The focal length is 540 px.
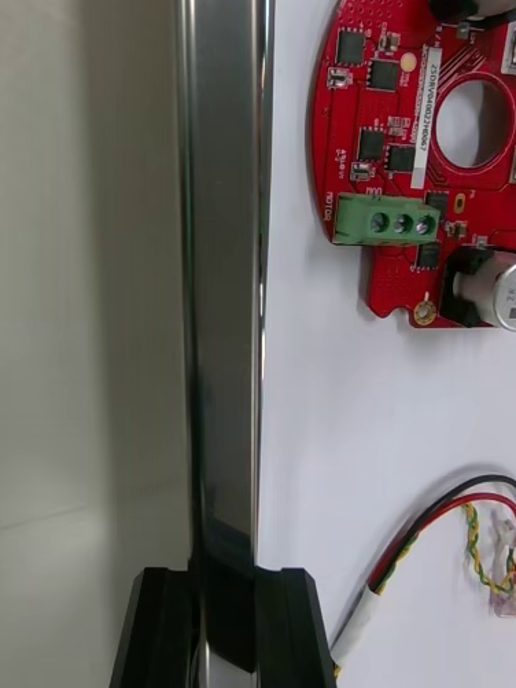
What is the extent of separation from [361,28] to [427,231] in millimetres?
55

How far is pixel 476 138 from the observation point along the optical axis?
0.500ft

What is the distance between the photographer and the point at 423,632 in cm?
21.4

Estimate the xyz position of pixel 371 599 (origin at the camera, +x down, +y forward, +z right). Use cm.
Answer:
(8.8, 19.3, 3.9)

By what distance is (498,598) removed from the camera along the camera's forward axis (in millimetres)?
226

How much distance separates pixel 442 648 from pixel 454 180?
18.2 centimetres

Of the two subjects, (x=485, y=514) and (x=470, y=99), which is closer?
(x=470, y=99)

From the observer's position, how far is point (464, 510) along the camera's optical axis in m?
0.204

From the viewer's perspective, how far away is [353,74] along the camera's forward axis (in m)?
0.134

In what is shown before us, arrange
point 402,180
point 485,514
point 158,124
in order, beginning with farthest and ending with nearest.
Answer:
point 485,514 > point 402,180 > point 158,124

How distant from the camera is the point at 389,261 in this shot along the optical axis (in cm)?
15.3

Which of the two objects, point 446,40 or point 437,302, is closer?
point 446,40

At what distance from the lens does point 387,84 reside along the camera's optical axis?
137 mm

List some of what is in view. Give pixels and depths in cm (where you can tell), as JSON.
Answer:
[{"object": "circuit board", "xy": [446, 129], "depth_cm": 14.9}, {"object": "tray", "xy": [225, 227]}]

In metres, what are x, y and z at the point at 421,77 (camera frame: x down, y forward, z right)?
(-0.069, 0.139, 0.042)

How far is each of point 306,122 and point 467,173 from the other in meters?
0.049

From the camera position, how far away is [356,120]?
137 mm
